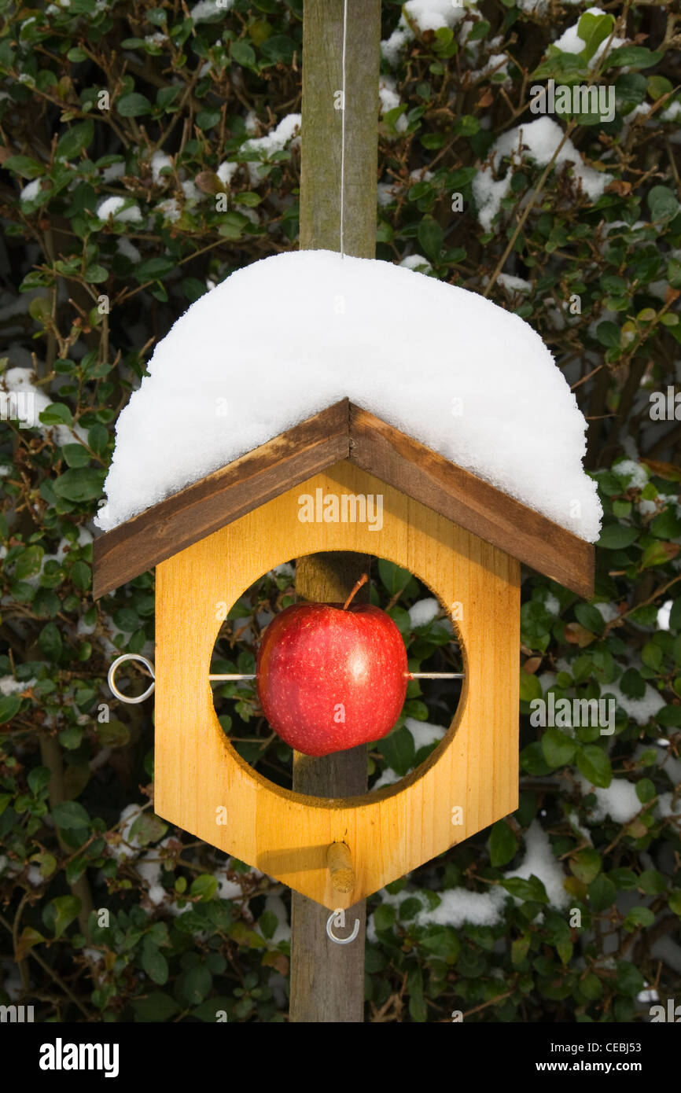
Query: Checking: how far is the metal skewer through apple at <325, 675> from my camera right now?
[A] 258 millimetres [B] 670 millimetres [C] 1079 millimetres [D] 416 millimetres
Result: [B]
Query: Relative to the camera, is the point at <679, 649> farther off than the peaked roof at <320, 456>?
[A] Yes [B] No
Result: [A]
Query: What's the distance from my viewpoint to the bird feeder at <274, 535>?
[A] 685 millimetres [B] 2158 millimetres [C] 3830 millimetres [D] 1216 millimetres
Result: [A]
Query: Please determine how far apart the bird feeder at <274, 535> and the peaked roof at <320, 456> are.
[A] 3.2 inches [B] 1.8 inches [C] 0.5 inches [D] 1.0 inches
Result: [A]
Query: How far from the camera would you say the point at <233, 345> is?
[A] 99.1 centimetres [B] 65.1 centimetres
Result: [B]
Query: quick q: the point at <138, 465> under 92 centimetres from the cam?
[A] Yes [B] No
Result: [A]
